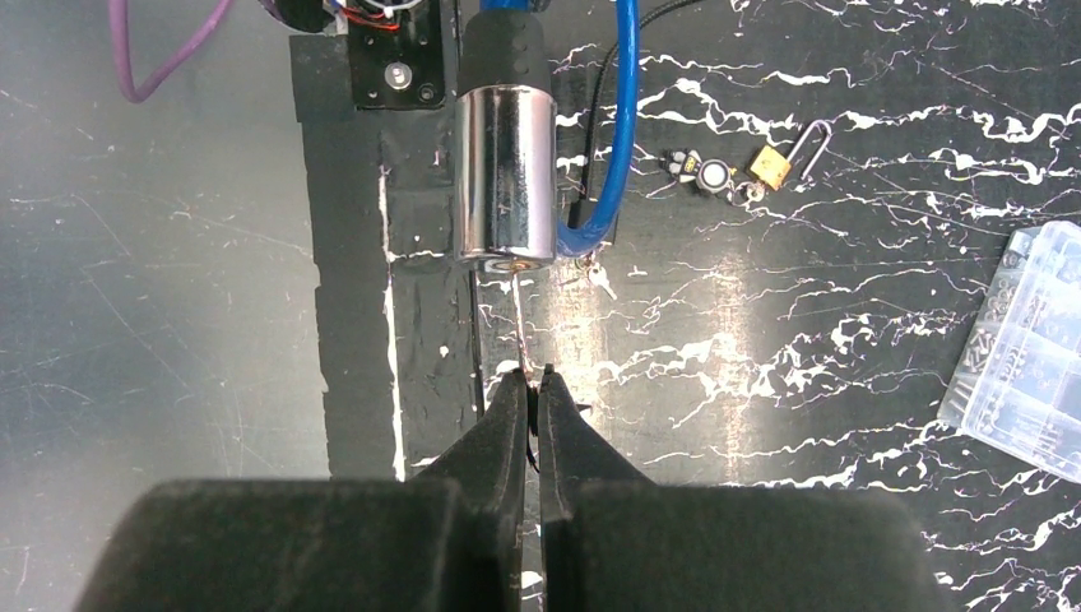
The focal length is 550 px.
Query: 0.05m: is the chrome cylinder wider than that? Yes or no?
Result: no
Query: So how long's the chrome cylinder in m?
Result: Roughly 0.042m.
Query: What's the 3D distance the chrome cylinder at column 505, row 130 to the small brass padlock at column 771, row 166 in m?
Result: Roughly 0.398m in a straight line.
